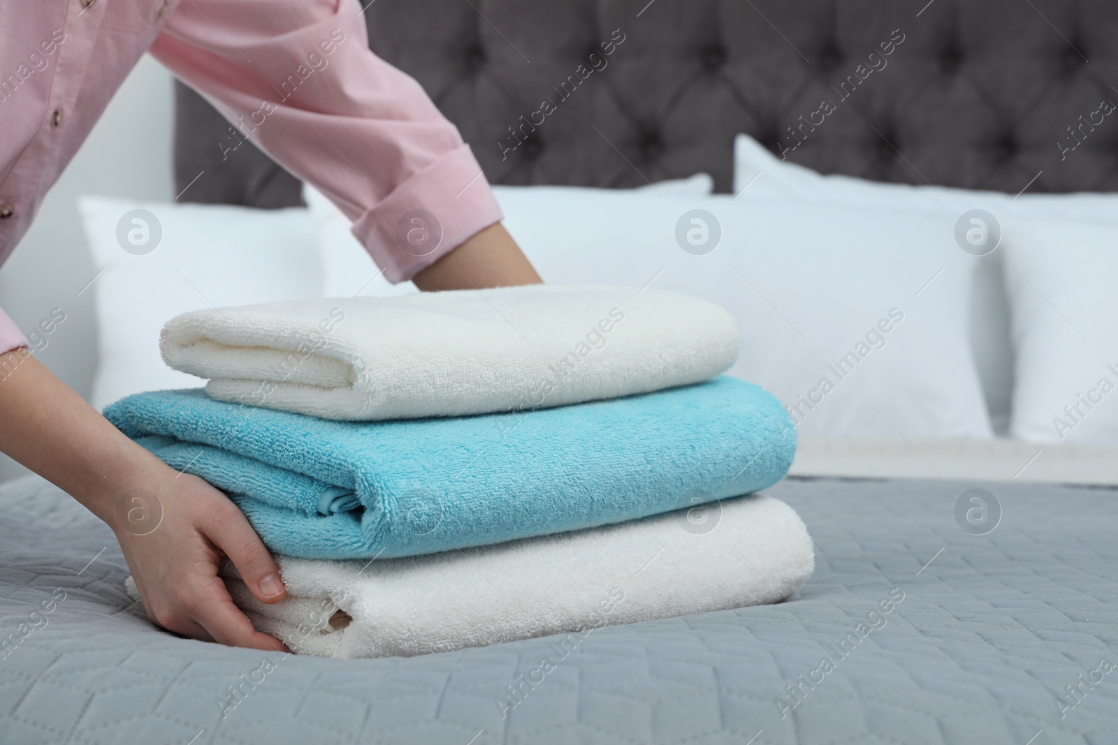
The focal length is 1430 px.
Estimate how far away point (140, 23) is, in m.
0.910
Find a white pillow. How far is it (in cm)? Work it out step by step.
Location: (793, 295)
Edges: (504, 195), (974, 369)
Size in pixels = sqrt((974 - 504)^2 + (369 - 195)^2) = 501 px
True size: about 48.5 cm
Depth = focal length * true size / size in pixels = 1430 * 48.5 / 501 = 138.4 cm
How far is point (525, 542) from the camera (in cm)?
73.1
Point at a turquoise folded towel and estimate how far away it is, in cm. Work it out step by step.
Location: (469, 466)
Edges: (133, 438), (793, 454)
Size in pixels = sqrt((793 - 133)^2 + (454 - 438)^2) = 660 px
True size: about 33.1 cm
Depth = focal length * true size / size in pixels = 1430 * 33.1 / 660 = 71.7 cm
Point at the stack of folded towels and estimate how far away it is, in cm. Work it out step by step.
Location: (485, 463)
Edges: (105, 413), (776, 480)
Size in pixels = sqrt((776 - 105)^2 + (480 - 413)^2) = 674 px
True size: about 34.4 cm
Depth = focal length * true size / size in pixels = 1430 * 34.4 / 674 = 73.0 cm
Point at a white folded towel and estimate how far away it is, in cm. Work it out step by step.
Location: (542, 584)
Edges: (134, 595), (810, 545)
Size in pixels = sqrt((810 - 134)^2 + (595 - 545)^2) = 678 px
True size: about 34.5 cm
Depth = focal length * true size / size in pixels = 1430 * 34.5 / 678 = 72.8 cm
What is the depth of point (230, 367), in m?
0.754
